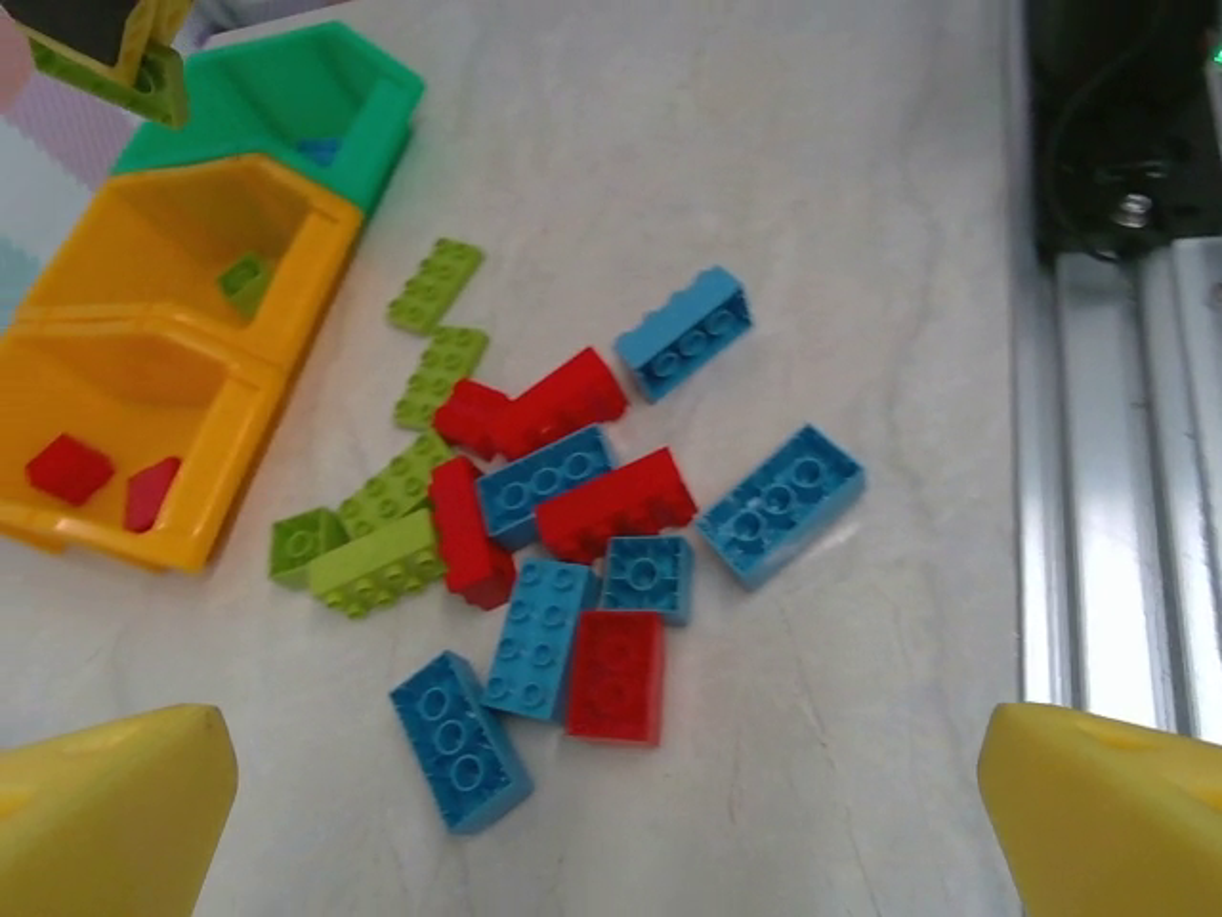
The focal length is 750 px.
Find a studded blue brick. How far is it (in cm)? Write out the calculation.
Position in the image: (472, 768)
Opposite edges: (418, 671), (497, 819)
Size in the image = √((497 − 418)² + (819 − 671)²) = 168 px
Real size ≈ 6.7 cm
Depth = focal length × real size ÷ size in the image = 750 × 6.7 ÷ 168 = 29.9 cm
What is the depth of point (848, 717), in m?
0.27
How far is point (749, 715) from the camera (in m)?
0.28
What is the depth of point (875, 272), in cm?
35.6
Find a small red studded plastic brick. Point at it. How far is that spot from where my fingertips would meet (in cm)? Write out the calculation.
Where the fingertips would meet: pixel (606, 744), depth ≈ 9.3 cm
Small red studded plastic brick: pixel (617, 663), depth ≈ 28.7 cm
Forward = object depth − fingertip depth = 28.7 − 9.3 = 19.4 cm
Right of the fingertips ≈ 0.6 cm
Down from the fingertips ≈ 4.3 cm
Distance = √(forward² + right² + down²) = √(19.4² + 0.6² + 4.3²) = 19.9 cm
